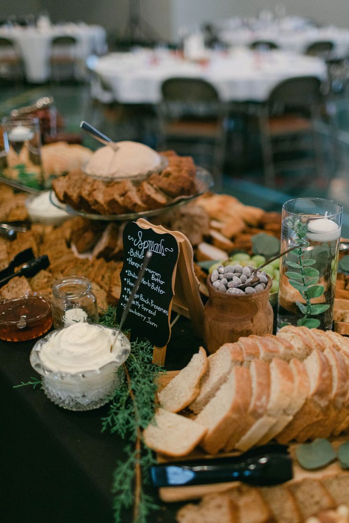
Q: Quick question, how long is the glass cake stand?
[A] 30.7 inches
[B] 50.4 inches
[C] 11.3 inches
[D] 18.7 inches
A: C
Q: Planning a pinch grasp on the bowl of whipped butter near [80, 365]: how wide is it?
[A] 5.0 inches
[B] 3.1 inches
[C] 8.0 inches
[D] 1.9 inches
A: A
Q: Measure the eucalyptus sprig near [304, 277] for me, longest side.
[A] 0.8 inches
[B] 1.6 inches
[C] 6.3 inches
[D] 3.2 inches
A: C
